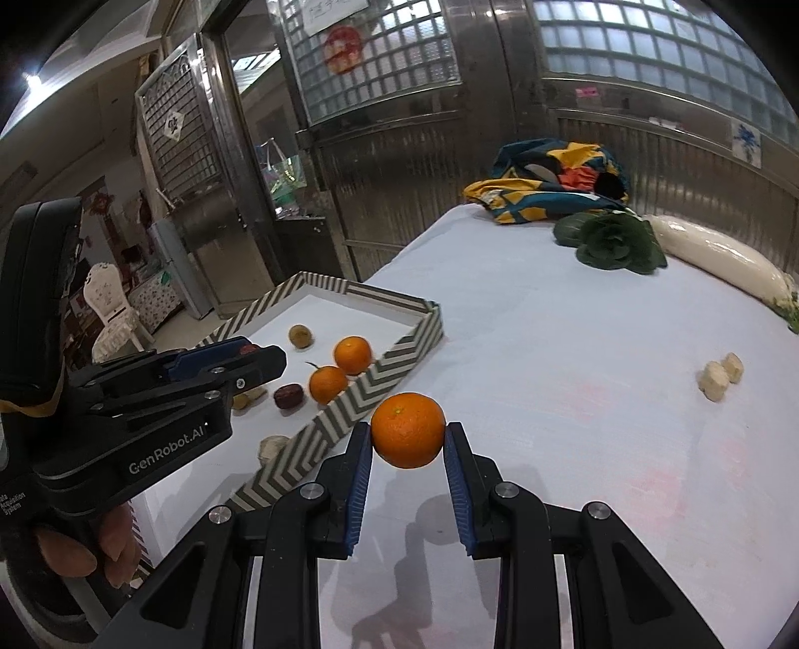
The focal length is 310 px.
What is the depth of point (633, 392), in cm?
19.3
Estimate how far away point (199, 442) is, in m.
0.090
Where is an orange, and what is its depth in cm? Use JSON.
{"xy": [408, 437], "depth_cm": 11.2}
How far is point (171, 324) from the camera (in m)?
2.539
